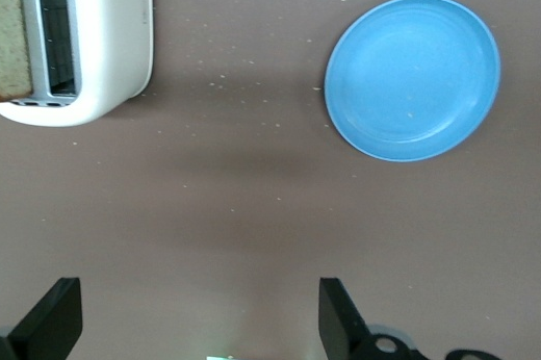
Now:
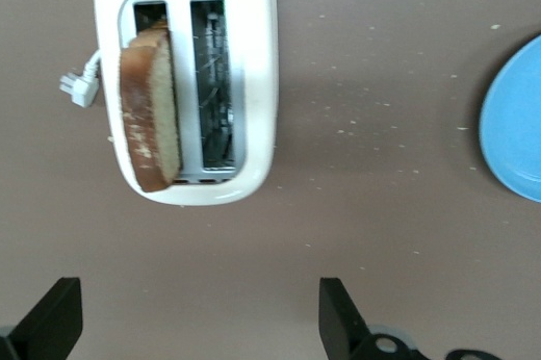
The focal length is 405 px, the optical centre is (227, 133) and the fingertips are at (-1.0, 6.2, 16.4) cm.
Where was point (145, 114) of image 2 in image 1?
out of view
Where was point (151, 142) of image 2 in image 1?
out of view
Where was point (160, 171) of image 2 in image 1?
out of view
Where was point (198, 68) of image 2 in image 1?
[47, 6]
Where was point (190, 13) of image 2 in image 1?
out of view
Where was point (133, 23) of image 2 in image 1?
out of view
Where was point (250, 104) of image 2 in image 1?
[83, 39]
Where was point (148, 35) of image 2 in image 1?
out of view
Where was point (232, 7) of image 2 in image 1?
out of view
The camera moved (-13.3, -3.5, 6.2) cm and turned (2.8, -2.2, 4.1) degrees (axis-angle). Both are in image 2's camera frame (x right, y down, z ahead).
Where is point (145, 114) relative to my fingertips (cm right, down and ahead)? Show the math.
Match in image 1: out of view, so can't triangulate
Depth ~ 23.5 cm
Right of the camera = (x - centre x) * depth / focal length = (145 - 227) * 23.5 / 405 = -4.8 cm
Down from the camera = (y - centre y) * depth / focal length = (114 - 133) * 23.5 / 405 = -1.1 cm
From the fingertips = (right, down, depth) - fingertips = (-4.8, -1.1, 23.5) - (-1.0, 6.2, 16.4) = (-3.8, -7.3, 7.1) cm
Between the fingers? no
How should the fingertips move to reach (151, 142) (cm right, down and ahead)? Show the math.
Match in image 1: out of view, so can't triangulate
Depth ~ 24.1 cm
Right of the camera = (x - centre x) * depth / focal length = (151 - 227) * 24.1 / 405 = -4.5 cm
Down from the camera = (y - centre y) * depth / focal length = (142 - 133) * 24.1 / 405 = 0.5 cm
From the fingertips = (right, down, depth) - fingertips = (-4.5, 0.5, 24.1) - (-1.0, 6.2, 16.4) = (-3.5, -5.7, 7.7) cm
Between the fingers? no
